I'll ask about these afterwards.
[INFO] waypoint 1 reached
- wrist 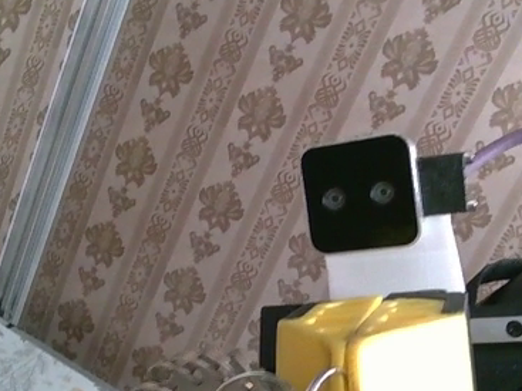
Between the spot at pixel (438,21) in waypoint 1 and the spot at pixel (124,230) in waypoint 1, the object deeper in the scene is the spot at pixel (124,230) in waypoint 1.
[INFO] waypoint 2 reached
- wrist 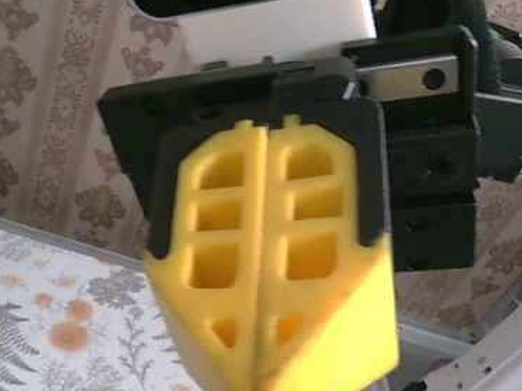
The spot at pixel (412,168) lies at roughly 0.15 m from the camera.
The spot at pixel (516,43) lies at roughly 0.30 m from the camera.
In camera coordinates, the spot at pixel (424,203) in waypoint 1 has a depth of 0.20 m.
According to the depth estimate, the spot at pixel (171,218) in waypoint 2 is 0.12 m from the camera.
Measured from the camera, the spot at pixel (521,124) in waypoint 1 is 0.65 m away.
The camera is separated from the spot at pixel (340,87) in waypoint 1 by 0.70 m.
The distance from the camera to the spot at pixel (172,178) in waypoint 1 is 0.78 m.
